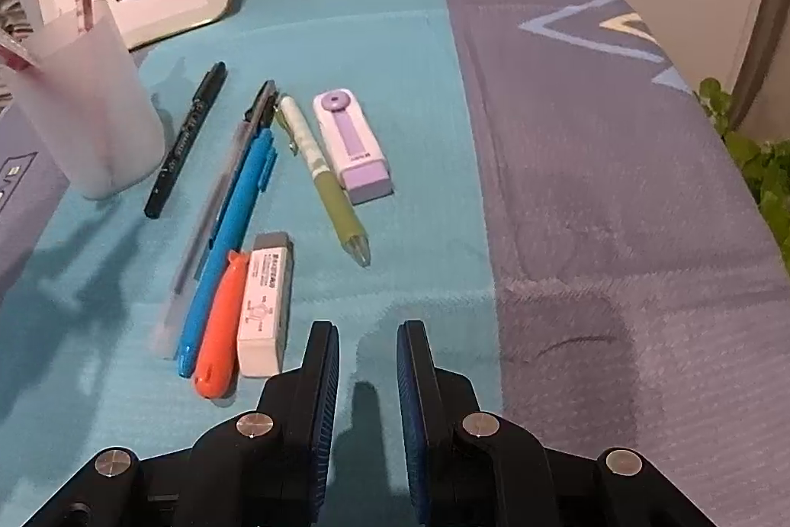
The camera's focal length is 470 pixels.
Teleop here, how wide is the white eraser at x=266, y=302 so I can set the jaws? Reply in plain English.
The white eraser at x=266, y=302 has a width of 0.019 m.

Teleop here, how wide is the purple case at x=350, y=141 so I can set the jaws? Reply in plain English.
The purple case at x=350, y=141 has a width of 0.025 m.

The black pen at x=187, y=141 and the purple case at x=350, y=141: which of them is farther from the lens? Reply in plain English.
Between the black pen at x=187, y=141 and the purple case at x=350, y=141, the more distant from the lens is the black pen.

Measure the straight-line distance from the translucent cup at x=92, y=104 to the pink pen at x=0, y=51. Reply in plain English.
The distance separating the translucent cup at x=92, y=104 and the pink pen at x=0, y=51 is roughly 0.061 m.

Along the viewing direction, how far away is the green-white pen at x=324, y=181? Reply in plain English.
The estimated depth of the green-white pen at x=324, y=181 from the camera is 0.221 m.

